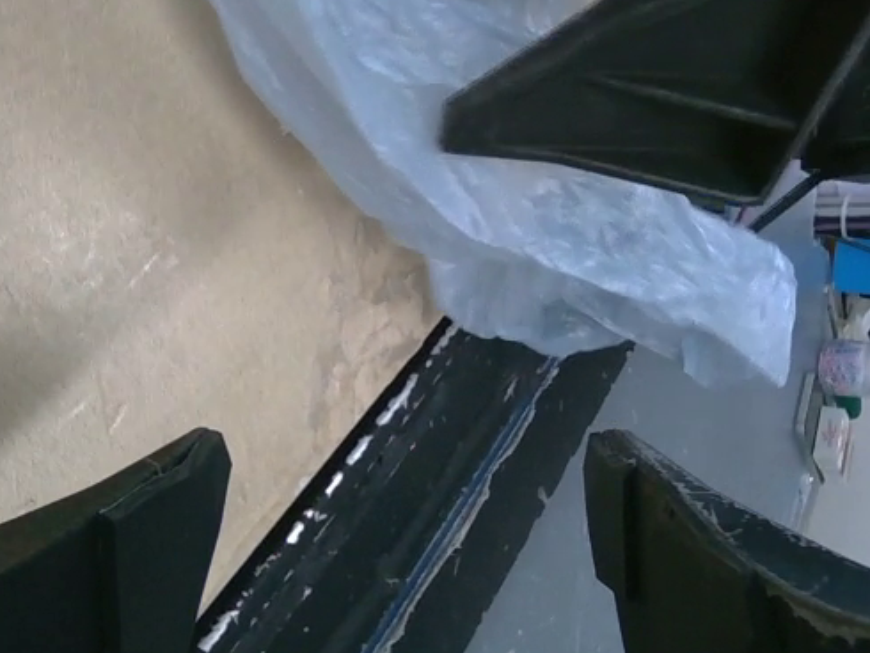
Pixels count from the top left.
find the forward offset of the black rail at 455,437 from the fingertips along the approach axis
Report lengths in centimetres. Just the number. 8.7
